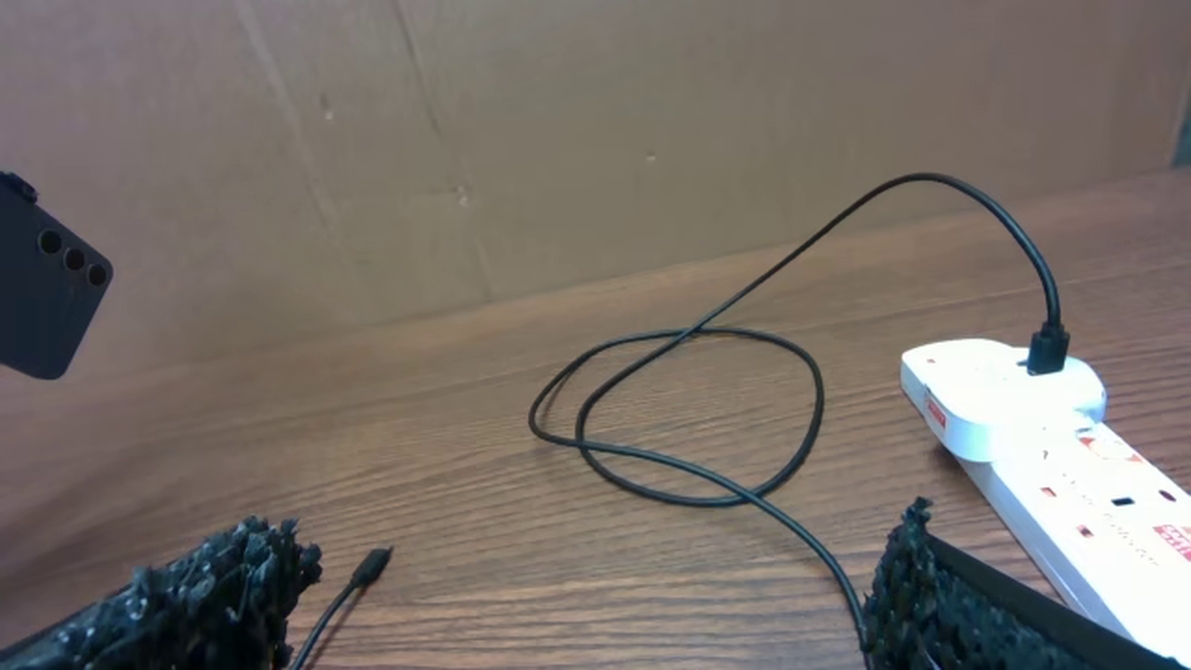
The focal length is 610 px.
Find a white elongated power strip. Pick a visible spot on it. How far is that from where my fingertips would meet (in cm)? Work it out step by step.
Where the fingertips would meet: pixel (588, 554), depth ≈ 9.5 cm
White elongated power strip: pixel (1093, 510), depth ≈ 24.8 cm
Ahead = object depth - fingertip depth = 24.8 - 9.5 = 15.3 cm
Right of the fingertips ≈ 20.9 cm
Down from the fingertips ≈ 3.9 cm
Distance = √(ahead² + right² + down²) = √(15.3² + 20.9² + 3.9²) = 26.2 cm
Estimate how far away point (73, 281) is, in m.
0.330
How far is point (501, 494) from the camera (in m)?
0.383
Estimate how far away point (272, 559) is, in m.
0.087
